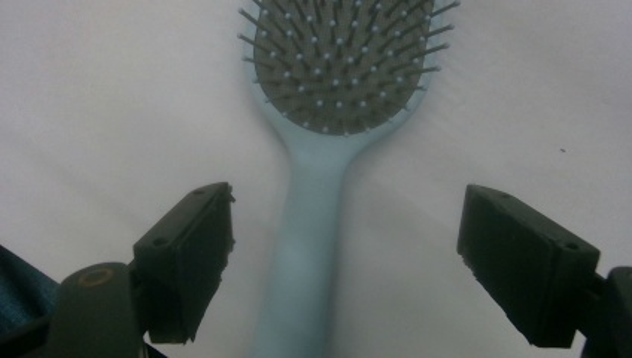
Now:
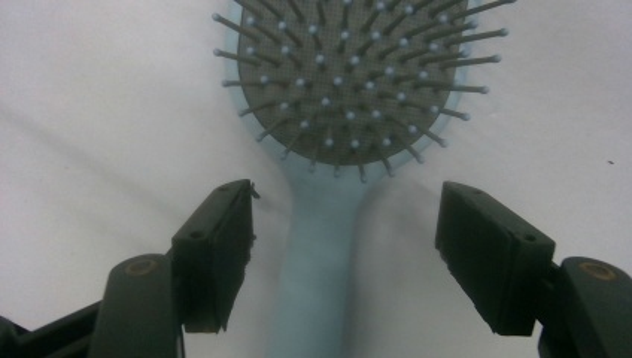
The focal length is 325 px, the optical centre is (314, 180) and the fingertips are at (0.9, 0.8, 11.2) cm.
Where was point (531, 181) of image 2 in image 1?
[496, 164]
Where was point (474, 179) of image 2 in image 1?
[449, 161]
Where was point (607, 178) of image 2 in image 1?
[561, 163]
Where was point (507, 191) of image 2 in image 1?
[476, 172]
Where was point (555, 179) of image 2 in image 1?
[516, 163]
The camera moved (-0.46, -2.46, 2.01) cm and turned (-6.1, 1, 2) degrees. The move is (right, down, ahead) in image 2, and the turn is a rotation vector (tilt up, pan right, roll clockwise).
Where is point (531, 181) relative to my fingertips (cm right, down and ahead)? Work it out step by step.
Match in image 1: (496, 164)
Lens distortion: small
Corrected for the turn = (496, 164) rotated by (6.1, -1, -2) degrees = (489, 123)
Shift in y = 123 - 181 = -58 px
Pixels from centre = 123 - 180 = -57 px
Depth = (focal length * move down - pixels from centre * move ahead) / shift = (325 * (-2.46) - (-57) * 2.01) / (-58) = (-799.5 - (-114.57)) / (-58) = -684.93 / (-58) = 11.8 cm
Right of the camera = (x - centre x) * depth / focal length = (531 - 314) * 11.8 / 325 = 7.9 cm
Down from the camera = (y - centre y) * depth / focal length = (181 - 180) * 11.8 / 325 = 0.0 cm
Offset = (right, down, depth) - fingertips = (7.9, 0.0, 11.8) - (0.9, 0.8, 11.2) = (7.0, -0.8, 0.6) cm
Between the fingers? no
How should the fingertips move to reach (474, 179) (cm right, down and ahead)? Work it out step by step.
Match in image 1: (449, 161)
Lens distortion: small
Corrected for the turn = (449, 161) rotated by (6.1, -1, -2) degrees = (443, 122)
Shift in y = 122 - 179 = -57 px
Pixels from centre = 122 - 180 = -58 px
Depth = (focal length * move down - pixels from centre * move ahead) / shift = (325 * (-2.46) - (-58) * 2.01) / (-57) = (-799.5 - (-116.58)) / (-57) = -682.92 / (-57) = 12.0 cm
Right of the camera = (x - centre x) * depth / focal length = (474 - 314) * 12.0 / 325 = 5.9 cm
Down from the camera = (y - centre y) * depth / focal length = (179 - 180) * 12.0 / 325 = 0.0 cm
Offset = (right, down, depth) - fingertips = (5.9, 0.0, 12.0) - (0.9, 0.8, 11.2) = (5.0, -0.8, 0.8) cm
Between the fingers? no
